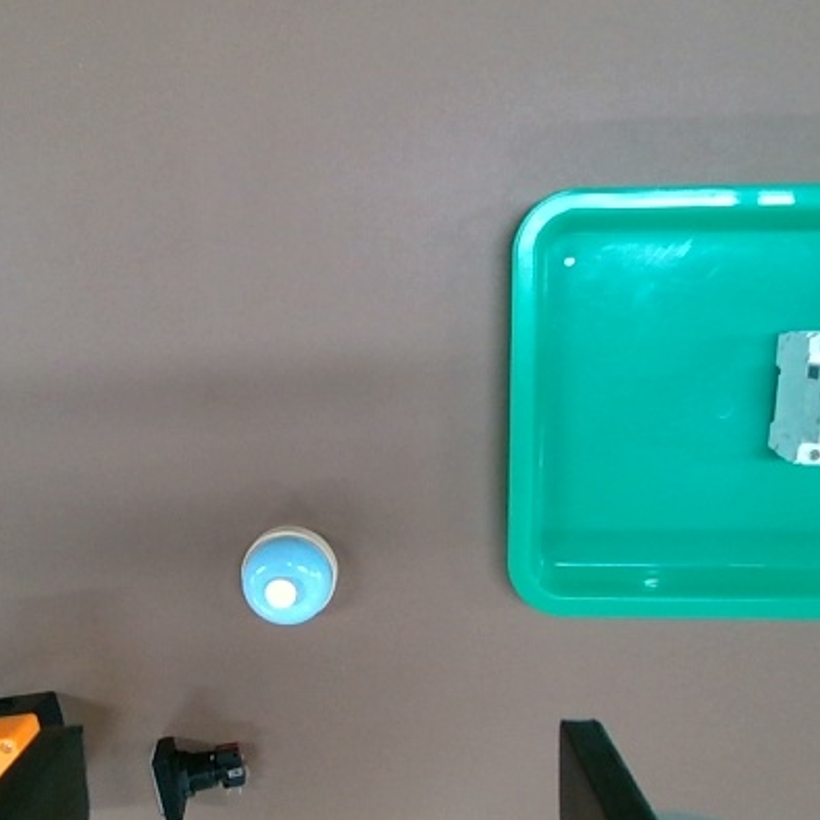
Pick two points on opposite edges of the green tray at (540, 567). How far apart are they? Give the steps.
Real size: about 26.5 cm
Edges: (771, 186), (771, 619)
Size in pixels = 619 - 186 = 433 px
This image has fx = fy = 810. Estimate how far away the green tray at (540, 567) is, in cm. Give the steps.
Distance from the camera = focal length * real size / size in pixels = 810 * 26.5 / 433 = 49.6 cm
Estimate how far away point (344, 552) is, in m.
0.548
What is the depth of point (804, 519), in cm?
52.2
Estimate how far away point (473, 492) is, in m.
0.534
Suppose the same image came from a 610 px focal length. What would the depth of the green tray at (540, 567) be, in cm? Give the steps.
Distance from the camera = focal length * real size / size in pixels = 610 * 26.5 / 433 = 37.3 cm
